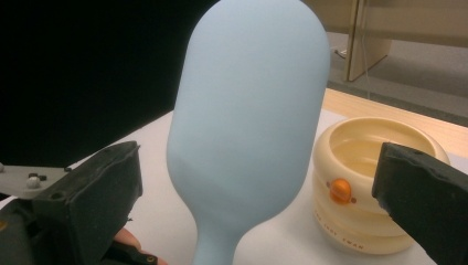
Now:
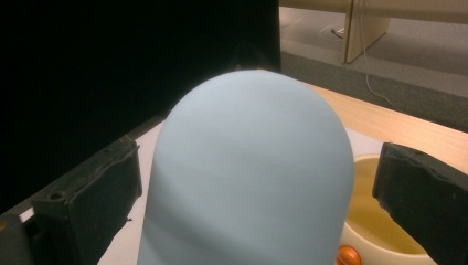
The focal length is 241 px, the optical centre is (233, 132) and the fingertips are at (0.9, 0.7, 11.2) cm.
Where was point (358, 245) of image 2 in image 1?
[348, 177]
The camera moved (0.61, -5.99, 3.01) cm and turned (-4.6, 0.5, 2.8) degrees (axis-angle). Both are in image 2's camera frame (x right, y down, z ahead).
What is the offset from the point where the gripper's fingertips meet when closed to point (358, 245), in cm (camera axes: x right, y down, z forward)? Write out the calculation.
In image 1: (348, 177)
Lens distortion: small
Without the rotation = (348, 177) rotated by (4.6, -0.5, -2.8) degrees = (346, 152)
Parallax in y = 152 − 245 = -93 px
Pixels from centre = 152 − 132 = 20 px
Depth = (focal length × move down − pixels from centre × move ahead) ÷ parallax = (241 × (-5.99) − 20 × 3.01) ÷ (-93) = (-1443.59 − 60.2) ÷ (-93) = -1503.79 ÷ (-93) = 16.2 cm
Right of the camera ≈ 8.5 cm
Down from the camera ≈ 7.7 cm
From the fingertips = (right, down, depth) − fingertips = (8.5, 7.7, 16.2) − (0.9, 0.7, 11.2) = (7.6, 7.0, 5.0) cm
Between the fingers? no
